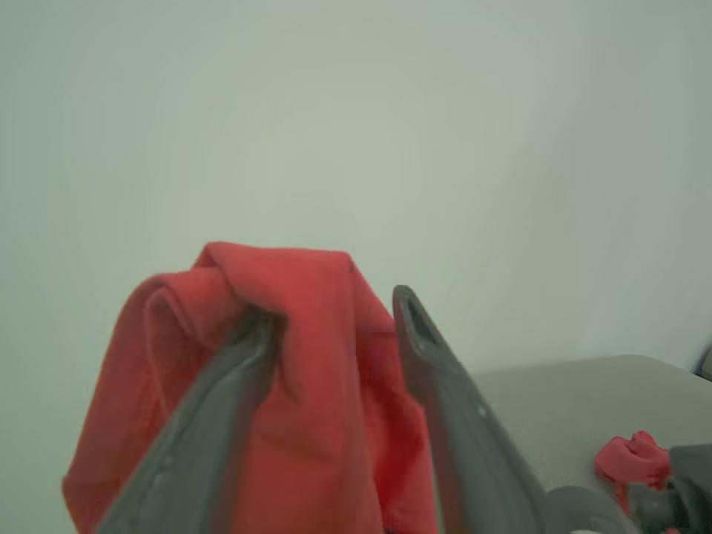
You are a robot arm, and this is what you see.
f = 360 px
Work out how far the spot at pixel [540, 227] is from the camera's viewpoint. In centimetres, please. Approximately 80.7 centimetres.
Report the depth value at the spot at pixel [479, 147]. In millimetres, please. Approximately 651 millimetres.
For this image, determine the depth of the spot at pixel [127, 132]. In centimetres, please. Approximately 39.2 centimetres.
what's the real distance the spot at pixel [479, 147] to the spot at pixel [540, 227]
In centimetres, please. Approximately 27.3 centimetres.
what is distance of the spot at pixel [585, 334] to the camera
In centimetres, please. Approximately 107.3 centimetres.
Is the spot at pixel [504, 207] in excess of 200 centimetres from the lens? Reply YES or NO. NO.
